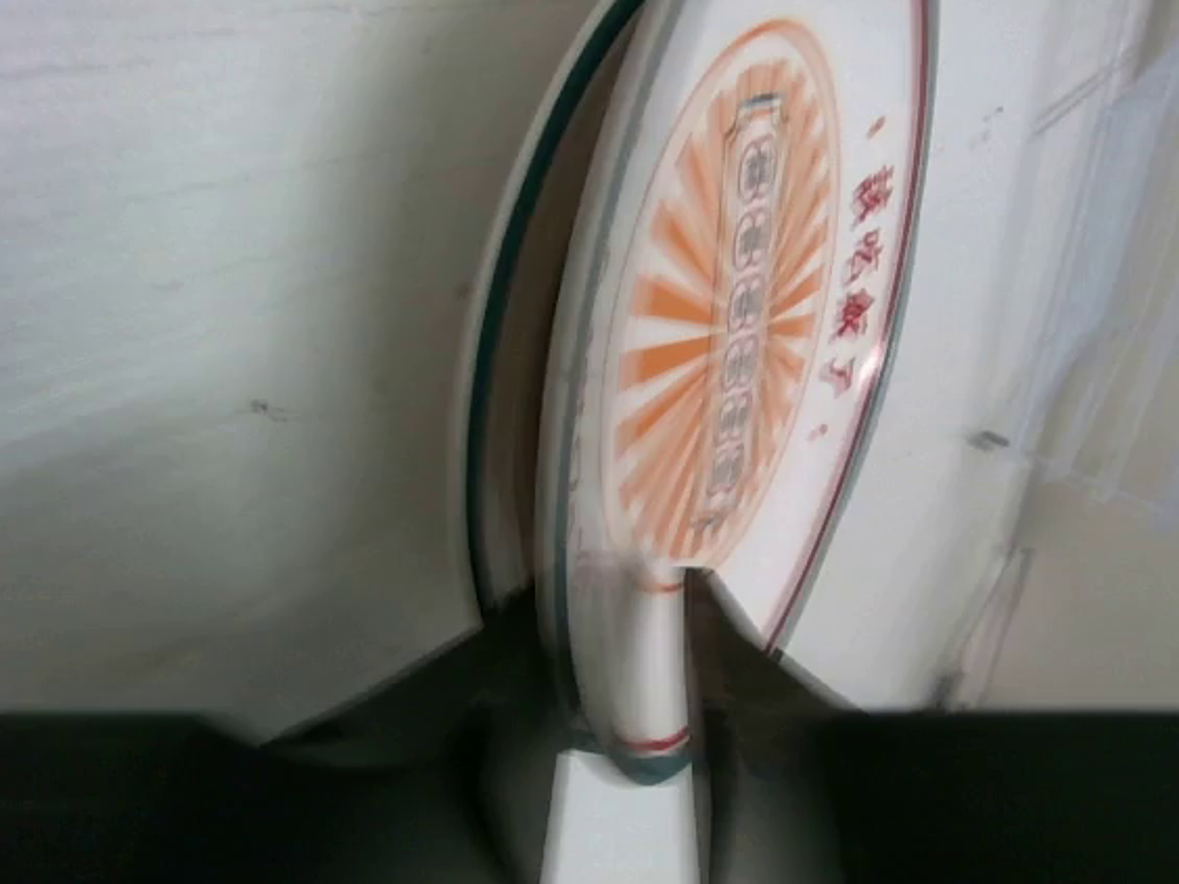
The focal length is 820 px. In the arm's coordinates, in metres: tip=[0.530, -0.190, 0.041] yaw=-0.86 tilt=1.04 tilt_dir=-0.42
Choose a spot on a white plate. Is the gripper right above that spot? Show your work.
White plate: at (726, 327)
Where the gripper would land: (624, 583)
Error right in the picture ≈ 0.031 m
Error up in the picture ≈ 0.041 m
Picture right, in the arm's axes = (cos(yaw), sin(yaw)) = (cos(-0.86), sin(-0.86)) = (0.652, -0.758)
Picture up, in the arm's axes = (-sin(yaw), cos(yaw)) = (0.758, 0.652)
Move = error right × picture right + error up × picture up = 0.031 × (0.652, -0.758) + 0.041 × (0.758, 0.652) = (0.051, 0.003) m
Goal = tip + move = (0.530, -0.190) + (0.051, 0.003) = (0.581, -0.187) m
Length of the move = √(0.051² + 0.003²) = 0.051 m
Lined up (within 0.02 m)? 0.051 ≥ 0.02, so no
